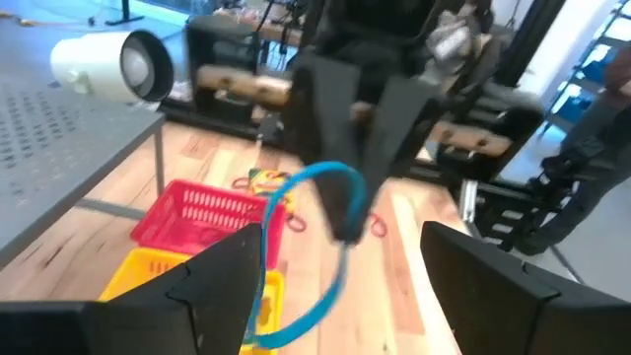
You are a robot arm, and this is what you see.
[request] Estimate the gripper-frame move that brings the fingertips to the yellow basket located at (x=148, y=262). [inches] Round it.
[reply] left: 7 inches, then down: 5 inches, then forward: 7 inches
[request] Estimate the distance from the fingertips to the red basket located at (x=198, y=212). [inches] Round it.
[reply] approximately 14 inches
